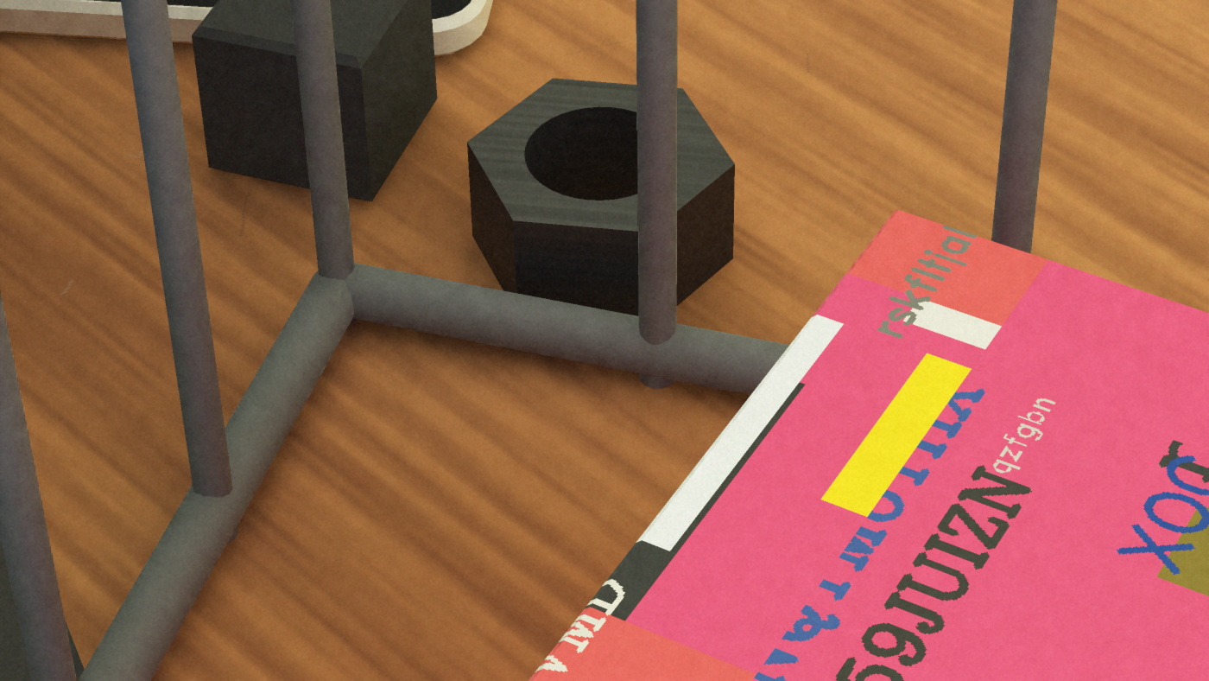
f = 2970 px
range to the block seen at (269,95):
500mm.
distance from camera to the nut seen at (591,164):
503mm.
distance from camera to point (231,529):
441mm.
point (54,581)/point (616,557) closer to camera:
Point (54,581).
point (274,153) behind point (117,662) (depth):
92mm.
